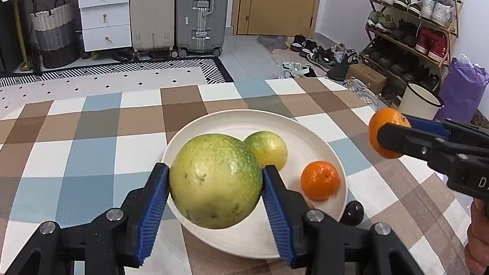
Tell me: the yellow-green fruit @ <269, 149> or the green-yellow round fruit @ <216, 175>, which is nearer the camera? Comparing the yellow-green fruit @ <269, 149> and the green-yellow round fruit @ <216, 175>, the smaller distance from the camera belongs to the green-yellow round fruit.
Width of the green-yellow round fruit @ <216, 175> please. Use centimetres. The green-yellow round fruit @ <216, 175> is approximately 4.4 centimetres in width.
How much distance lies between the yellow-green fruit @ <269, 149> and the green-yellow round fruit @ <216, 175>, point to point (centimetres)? The segment joining the yellow-green fruit @ <269, 149> and the green-yellow round fruit @ <216, 175> has a length of 13.9 centimetres.
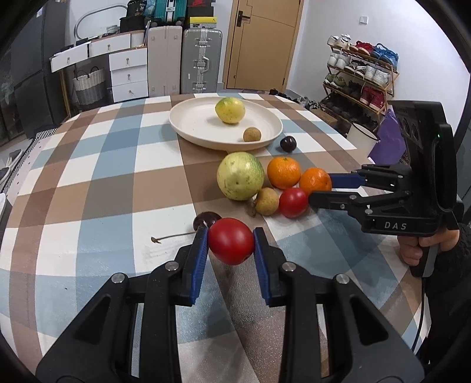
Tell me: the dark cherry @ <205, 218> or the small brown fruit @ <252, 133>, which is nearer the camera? Comparing the dark cherry @ <205, 218> and the small brown fruit @ <252, 133>, the smaller distance from the camera belongs to the dark cherry.
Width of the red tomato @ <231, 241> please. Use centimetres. The red tomato @ <231, 241> is approximately 2.8 centimetres in width.
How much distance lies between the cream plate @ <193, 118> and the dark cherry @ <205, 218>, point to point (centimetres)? The segment joining the cream plate @ <193, 118> and the dark cherry @ <205, 218> has a length of 23.1 centimetres.
